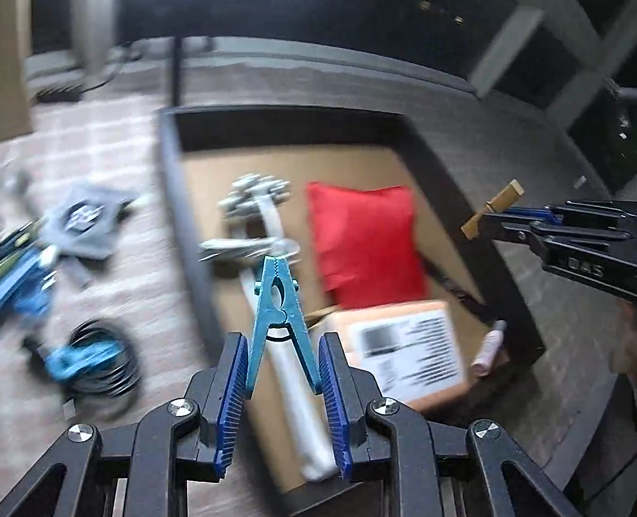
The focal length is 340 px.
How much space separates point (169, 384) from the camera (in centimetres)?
20.6

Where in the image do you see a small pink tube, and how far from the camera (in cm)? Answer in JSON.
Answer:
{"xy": [490, 349], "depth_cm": 30.9}

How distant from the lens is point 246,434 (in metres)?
0.179

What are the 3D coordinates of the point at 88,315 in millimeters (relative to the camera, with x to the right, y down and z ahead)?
(-166, 43, 204)

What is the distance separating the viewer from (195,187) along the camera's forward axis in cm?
29.5

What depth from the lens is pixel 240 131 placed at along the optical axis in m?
0.327

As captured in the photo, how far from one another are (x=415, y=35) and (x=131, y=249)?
26.69 inches

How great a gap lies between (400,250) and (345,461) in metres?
0.240

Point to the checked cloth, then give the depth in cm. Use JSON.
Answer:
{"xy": [113, 155], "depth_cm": 27.8}

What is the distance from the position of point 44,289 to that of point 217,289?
0.139 metres

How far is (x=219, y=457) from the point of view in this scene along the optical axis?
6.7cm

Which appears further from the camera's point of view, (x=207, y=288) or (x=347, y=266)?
(x=347, y=266)

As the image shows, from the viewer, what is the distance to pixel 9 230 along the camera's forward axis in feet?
0.656

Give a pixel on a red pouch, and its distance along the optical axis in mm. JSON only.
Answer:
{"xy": [363, 239], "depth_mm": 285}

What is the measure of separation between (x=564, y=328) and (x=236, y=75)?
0.620 metres

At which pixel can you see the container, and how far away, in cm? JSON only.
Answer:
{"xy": [174, 188], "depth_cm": 23.4}

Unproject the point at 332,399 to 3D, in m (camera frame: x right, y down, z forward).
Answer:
(0.005, 0.040, 0.092)

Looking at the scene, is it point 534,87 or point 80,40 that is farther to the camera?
point 534,87

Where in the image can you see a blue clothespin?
(275, 304)

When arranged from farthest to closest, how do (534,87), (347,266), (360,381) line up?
1. (534,87)
2. (347,266)
3. (360,381)

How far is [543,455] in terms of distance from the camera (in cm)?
29.4

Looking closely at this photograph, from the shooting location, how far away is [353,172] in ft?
1.277

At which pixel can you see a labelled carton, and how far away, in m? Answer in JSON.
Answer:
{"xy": [405, 349], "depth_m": 0.234}
